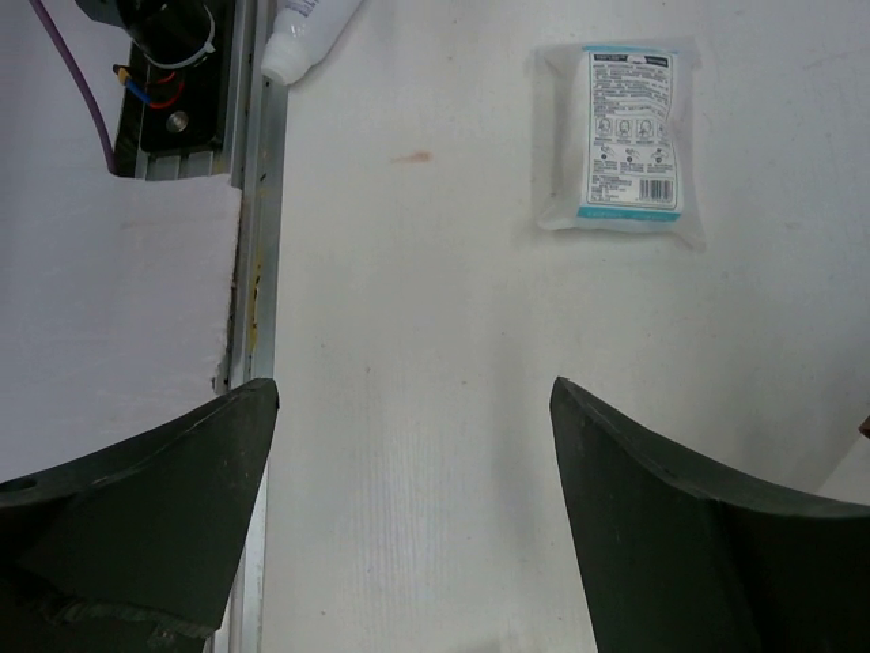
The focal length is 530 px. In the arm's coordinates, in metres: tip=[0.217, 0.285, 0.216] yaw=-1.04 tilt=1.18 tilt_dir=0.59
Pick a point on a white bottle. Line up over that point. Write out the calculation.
White bottle: at (309, 26)
Spot straight below the gripper: (469, 448)
Gap right in the image ≈ -0.114 m
Gap up in the image ≈ 0.308 m
Image right, in the arm's axes = (cos(yaw), sin(yaw)) = (cos(-1.04), sin(-1.04)) = (0.506, -0.862)
Image up, in the arm's axes = (-sin(yaw), cos(yaw)) = (0.862, 0.506)
Move = gap right × image right + gap up × image up = -0.114 × (0.506, -0.862) + 0.308 × (0.862, 0.506) = (0.208, 0.254) m
Target = tip + move = (0.217, 0.285) + (0.208, 0.254) = (0.425, 0.539) m
Length of the move = √(0.208² + 0.254²) = 0.328 m
Lined up already (within 0.02 m)? 0.328 ≥ 0.02, so no
